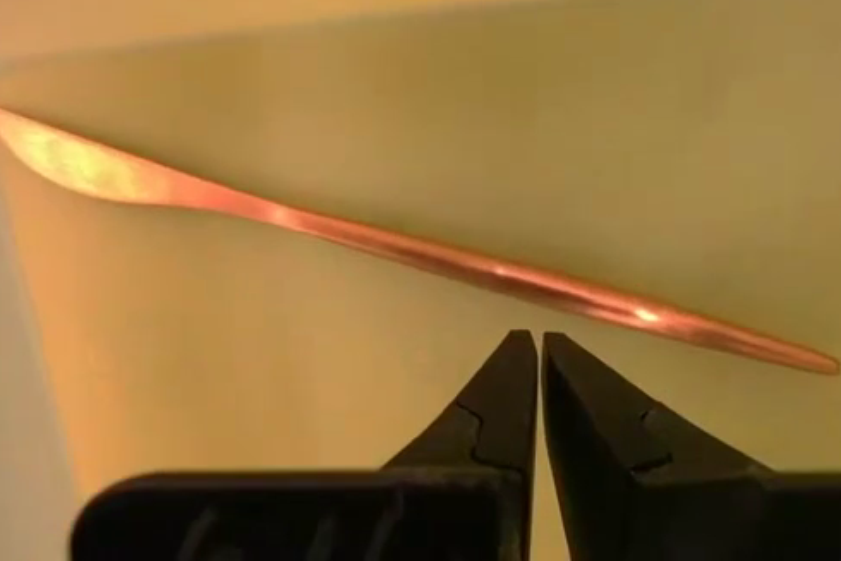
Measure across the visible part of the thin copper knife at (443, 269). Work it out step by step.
Physical size ≈ 19.8 cm
Edges: (3, 139), (714, 349)
Apparent size = √((714 − 3)² + (349 − 139)²) = 741 px
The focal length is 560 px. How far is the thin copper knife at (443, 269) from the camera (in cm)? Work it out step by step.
Distance from the camera = focal length × physical size ÷ apparent size = 560 × 19.8 ÷ 741 = 15.0 cm
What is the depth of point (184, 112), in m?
0.144
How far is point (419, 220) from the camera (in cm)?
14.2
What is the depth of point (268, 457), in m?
0.166
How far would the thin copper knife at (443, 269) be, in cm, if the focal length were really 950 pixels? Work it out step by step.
Distance from the camera = focal length × physical size ÷ apparent size = 950 × 19.8 ÷ 741 = 25.4 cm
